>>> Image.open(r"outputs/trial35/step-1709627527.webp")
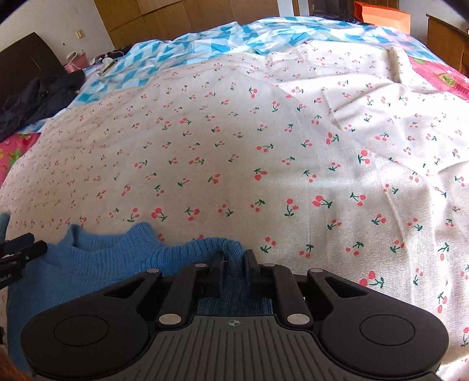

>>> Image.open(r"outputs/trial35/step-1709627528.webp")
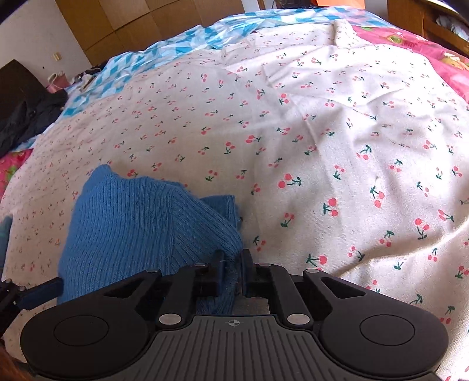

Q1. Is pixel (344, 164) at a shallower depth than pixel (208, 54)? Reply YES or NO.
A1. YES

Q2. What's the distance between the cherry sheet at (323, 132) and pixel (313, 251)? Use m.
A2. 0.111 m

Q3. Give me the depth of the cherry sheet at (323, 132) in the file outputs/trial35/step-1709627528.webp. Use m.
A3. 0.186 m

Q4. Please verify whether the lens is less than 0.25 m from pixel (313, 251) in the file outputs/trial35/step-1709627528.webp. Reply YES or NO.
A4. YES

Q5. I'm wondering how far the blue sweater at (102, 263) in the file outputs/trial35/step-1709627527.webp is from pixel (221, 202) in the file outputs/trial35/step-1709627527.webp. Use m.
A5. 0.123 m

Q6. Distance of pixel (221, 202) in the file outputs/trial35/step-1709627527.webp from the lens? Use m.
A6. 0.209 m

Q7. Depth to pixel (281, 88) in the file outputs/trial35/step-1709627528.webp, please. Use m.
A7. 0.269 m

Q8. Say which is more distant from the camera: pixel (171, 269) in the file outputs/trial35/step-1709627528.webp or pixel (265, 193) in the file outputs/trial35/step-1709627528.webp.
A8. pixel (265, 193) in the file outputs/trial35/step-1709627528.webp

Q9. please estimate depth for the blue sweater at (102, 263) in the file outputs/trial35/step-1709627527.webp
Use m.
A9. 0.152 m

